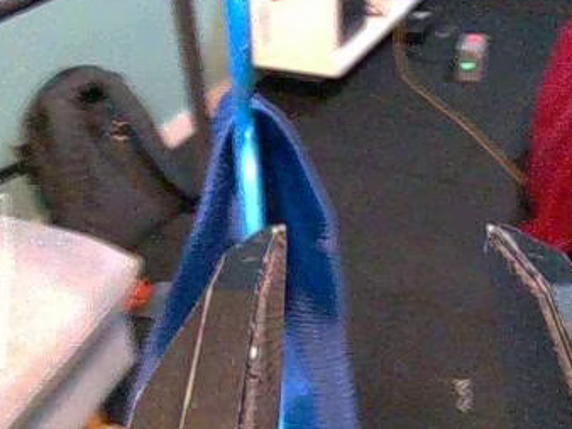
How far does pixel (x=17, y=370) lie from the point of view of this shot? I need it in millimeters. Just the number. 811
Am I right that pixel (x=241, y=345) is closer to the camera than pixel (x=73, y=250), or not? yep
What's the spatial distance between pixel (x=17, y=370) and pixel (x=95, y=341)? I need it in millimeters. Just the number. 145
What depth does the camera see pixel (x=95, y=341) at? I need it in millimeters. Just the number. 948
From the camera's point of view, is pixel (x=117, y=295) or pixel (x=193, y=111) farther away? pixel (x=117, y=295)
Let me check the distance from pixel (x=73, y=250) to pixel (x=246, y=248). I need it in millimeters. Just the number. 915
